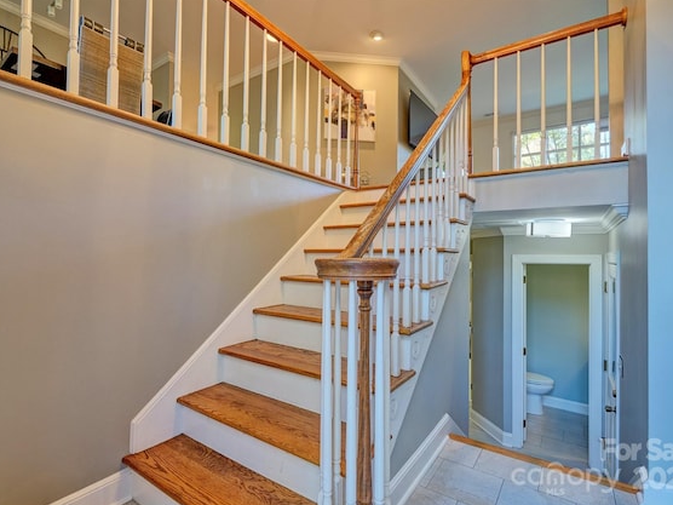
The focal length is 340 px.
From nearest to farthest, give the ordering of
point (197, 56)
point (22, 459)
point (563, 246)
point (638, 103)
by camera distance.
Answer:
1. point (22, 459)
2. point (638, 103)
3. point (563, 246)
4. point (197, 56)

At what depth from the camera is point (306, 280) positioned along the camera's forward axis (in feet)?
7.23

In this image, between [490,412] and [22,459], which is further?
[490,412]

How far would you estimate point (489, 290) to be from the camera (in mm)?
4019

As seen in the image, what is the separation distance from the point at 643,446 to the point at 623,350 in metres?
0.76

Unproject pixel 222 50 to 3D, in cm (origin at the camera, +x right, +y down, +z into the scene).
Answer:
(-138, -244, 412)

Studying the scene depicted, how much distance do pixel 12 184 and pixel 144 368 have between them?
3.00 ft

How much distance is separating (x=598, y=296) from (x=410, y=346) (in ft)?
9.28

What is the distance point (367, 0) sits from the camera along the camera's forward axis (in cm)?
320

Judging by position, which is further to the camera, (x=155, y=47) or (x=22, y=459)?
(x=155, y=47)

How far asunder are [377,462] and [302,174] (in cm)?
193

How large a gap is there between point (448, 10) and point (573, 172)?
2.19 meters

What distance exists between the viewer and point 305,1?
3.22 meters

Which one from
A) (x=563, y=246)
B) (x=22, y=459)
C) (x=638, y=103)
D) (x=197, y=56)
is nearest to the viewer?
(x=22, y=459)

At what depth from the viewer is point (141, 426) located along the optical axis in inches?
62.3

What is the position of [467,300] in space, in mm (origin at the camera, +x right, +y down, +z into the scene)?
(1041, 384, 2707)

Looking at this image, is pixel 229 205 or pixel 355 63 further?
pixel 355 63

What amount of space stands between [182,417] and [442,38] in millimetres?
4233

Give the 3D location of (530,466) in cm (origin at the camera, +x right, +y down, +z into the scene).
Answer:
(99, 110, 175)

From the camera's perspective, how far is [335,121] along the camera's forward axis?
408 centimetres

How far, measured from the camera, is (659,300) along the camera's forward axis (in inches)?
57.7

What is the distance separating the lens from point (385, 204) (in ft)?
4.25

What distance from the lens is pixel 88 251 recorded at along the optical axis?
4.66 feet
